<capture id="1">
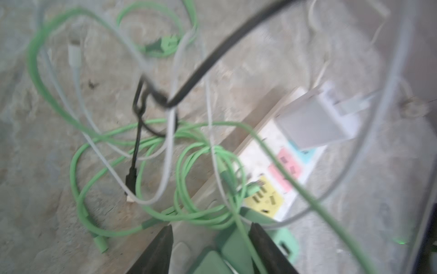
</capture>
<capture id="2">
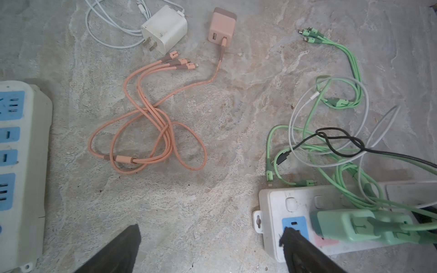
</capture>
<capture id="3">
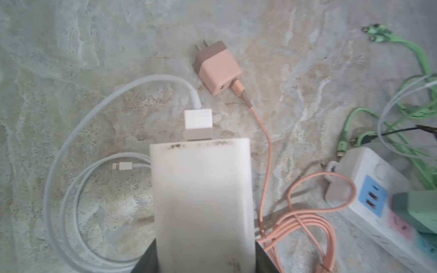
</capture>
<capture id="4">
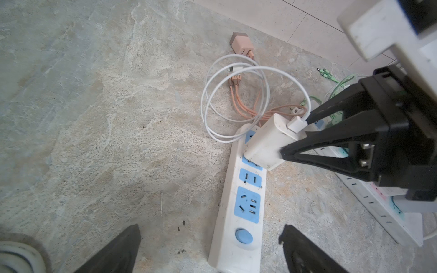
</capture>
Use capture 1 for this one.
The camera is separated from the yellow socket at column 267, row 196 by 0.16 metres.
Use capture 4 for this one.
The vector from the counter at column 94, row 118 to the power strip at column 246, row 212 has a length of 0.22 metres.
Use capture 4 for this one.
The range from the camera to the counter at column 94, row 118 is 0.20 metres.
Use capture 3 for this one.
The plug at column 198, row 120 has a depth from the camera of 0.08 metres.
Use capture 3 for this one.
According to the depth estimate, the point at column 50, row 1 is 0.20 metres from the camera.
